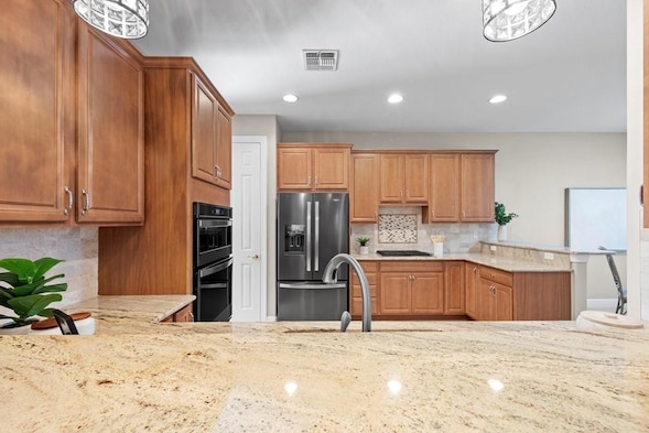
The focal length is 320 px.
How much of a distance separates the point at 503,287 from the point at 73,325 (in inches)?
130

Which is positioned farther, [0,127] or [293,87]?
[293,87]

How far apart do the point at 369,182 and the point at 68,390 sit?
13.2 feet

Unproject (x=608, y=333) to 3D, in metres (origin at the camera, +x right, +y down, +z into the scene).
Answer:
(0.69, 0.28, 0.78)

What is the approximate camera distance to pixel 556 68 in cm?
280

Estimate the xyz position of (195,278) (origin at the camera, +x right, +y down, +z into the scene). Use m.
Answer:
(-0.80, 0.38, 1.95)

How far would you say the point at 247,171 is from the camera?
393 centimetres

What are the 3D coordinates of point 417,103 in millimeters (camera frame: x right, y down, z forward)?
(1026, -1265, 3562)

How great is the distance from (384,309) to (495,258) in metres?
1.49

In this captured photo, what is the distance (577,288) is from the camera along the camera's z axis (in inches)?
110

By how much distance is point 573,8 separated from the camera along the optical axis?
202 cm

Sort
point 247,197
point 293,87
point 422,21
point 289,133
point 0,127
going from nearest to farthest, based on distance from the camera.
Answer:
point 0,127, point 422,21, point 293,87, point 247,197, point 289,133

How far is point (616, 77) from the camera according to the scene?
3001 mm

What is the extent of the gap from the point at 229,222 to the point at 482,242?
11.8ft

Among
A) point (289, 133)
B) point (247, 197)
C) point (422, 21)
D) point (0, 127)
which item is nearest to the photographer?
point (0, 127)

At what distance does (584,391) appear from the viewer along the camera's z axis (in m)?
0.45

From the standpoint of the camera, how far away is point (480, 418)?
0.39m

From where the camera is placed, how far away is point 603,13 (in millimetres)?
2071

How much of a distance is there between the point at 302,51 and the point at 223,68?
744 mm

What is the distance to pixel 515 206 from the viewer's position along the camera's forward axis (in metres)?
4.84

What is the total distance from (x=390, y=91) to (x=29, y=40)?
9.17 feet

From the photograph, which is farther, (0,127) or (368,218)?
(368,218)

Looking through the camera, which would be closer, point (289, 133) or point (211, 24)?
point (211, 24)
